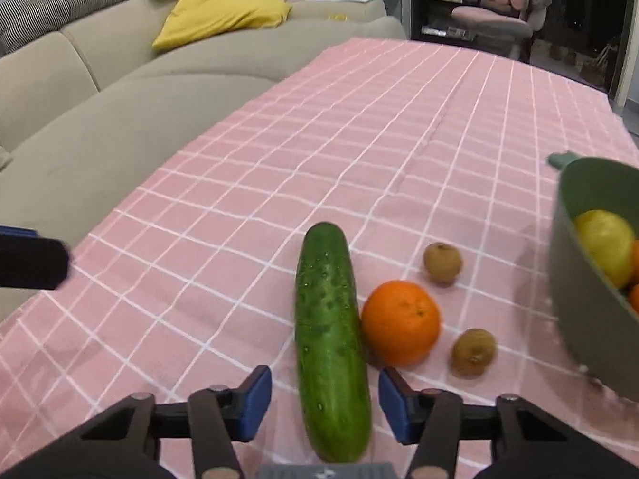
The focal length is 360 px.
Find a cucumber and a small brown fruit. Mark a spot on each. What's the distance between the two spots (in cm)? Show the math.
Cucumber: at (332, 376), depth: about 16.7 cm
Small brown fruit: at (443, 262), depth: about 22.8 cm
Offset in the image plane: about 9.5 cm
Depth offset = 22.8 - 16.7 = 6.1 cm
Distance = sqrt(offset in the image plane^2 + depth offset^2) = sqrt(9.5^2 + 6.1^2) = 11.3 cm
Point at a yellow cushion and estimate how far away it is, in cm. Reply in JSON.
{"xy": [206, 12], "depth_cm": 91.1}
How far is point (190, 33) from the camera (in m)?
0.90
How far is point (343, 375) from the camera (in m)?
0.17
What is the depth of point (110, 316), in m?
0.24
